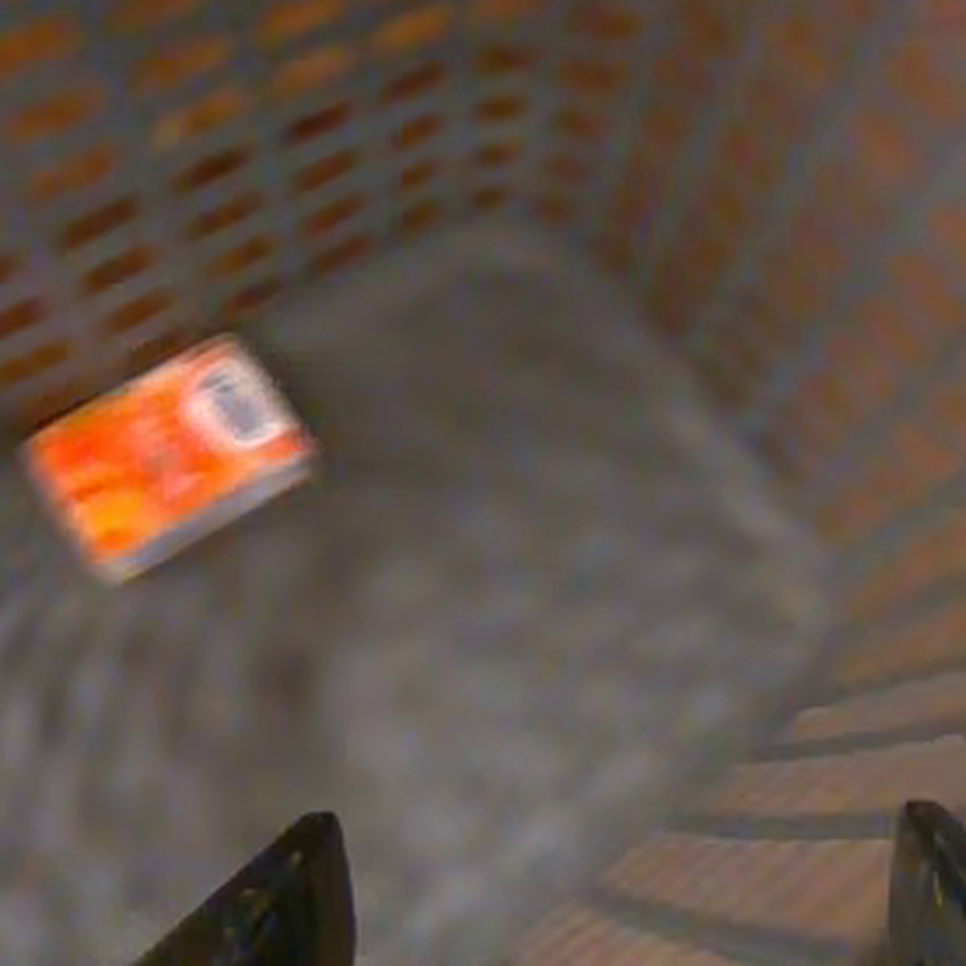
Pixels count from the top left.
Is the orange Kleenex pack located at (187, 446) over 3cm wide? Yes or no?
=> yes
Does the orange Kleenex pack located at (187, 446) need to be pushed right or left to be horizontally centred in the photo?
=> right
